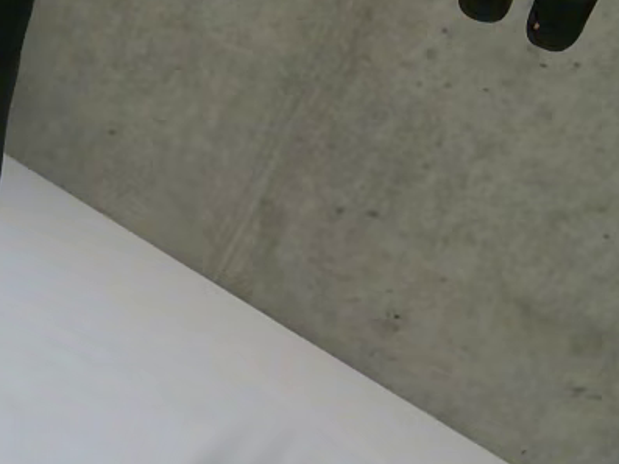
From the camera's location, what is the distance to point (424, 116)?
671 mm

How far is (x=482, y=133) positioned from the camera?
656mm

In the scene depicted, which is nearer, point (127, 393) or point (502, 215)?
point (127, 393)

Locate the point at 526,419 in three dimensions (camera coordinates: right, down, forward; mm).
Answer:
(232, 201, 676)

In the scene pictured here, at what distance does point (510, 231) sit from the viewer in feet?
2.164

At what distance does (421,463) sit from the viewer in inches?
22.82

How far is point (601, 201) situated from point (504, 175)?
0.099m

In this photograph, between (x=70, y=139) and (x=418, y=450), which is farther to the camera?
(x=70, y=139)

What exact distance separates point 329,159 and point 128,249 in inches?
10.09

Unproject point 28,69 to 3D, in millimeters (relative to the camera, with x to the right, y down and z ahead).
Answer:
(-377, -219, 802)

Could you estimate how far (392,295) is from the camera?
2.301ft

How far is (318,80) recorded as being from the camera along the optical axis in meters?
0.698

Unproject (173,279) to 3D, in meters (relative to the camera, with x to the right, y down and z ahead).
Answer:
(-0.154, 0.053, 0.700)

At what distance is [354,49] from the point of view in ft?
2.243

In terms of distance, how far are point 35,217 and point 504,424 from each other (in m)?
0.560

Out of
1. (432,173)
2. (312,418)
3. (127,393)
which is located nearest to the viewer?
(127,393)

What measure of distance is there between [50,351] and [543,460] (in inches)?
20.32

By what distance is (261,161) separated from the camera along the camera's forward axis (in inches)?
28.63

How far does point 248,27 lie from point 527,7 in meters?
0.312

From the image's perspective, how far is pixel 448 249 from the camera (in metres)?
0.679

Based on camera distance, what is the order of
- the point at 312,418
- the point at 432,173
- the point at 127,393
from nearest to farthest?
the point at 127,393 → the point at 312,418 → the point at 432,173

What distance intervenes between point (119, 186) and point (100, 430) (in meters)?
0.436
